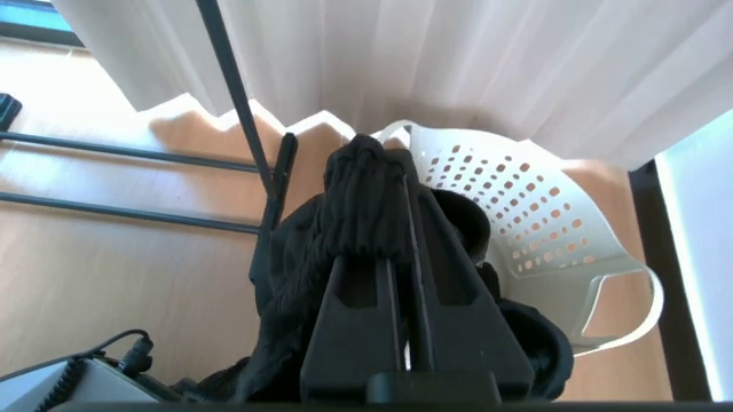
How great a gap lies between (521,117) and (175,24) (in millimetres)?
801

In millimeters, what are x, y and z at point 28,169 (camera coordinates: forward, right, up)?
(925, -850, 89)

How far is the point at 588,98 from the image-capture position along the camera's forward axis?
83.8 cm

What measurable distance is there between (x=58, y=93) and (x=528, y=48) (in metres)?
1.202

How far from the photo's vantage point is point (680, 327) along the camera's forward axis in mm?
866

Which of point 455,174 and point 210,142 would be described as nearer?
point 455,174

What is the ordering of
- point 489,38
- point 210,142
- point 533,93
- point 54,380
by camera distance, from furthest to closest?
point 210,142
point 533,93
point 489,38
point 54,380

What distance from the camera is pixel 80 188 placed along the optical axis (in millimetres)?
917

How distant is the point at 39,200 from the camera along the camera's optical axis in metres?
0.883

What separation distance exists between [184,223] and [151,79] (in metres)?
0.375

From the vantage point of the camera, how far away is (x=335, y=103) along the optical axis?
3.222ft

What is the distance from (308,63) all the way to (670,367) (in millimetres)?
1097

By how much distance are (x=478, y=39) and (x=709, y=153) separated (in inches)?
24.94

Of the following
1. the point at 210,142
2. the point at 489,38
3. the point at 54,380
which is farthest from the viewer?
the point at 210,142

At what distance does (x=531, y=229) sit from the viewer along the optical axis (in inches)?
31.14

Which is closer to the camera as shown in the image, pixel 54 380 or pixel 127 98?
pixel 54 380

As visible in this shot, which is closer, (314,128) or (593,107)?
(593,107)

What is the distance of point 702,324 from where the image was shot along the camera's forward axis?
2.697ft

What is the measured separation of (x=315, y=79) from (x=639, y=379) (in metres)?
1.033

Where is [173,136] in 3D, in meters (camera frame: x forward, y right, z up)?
(1.003, -0.521, 0.186)

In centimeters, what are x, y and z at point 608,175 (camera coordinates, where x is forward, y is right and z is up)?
(107.7, 70.0, 8.6)

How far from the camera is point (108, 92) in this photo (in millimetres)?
1038

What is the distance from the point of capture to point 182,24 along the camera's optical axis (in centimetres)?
76.1
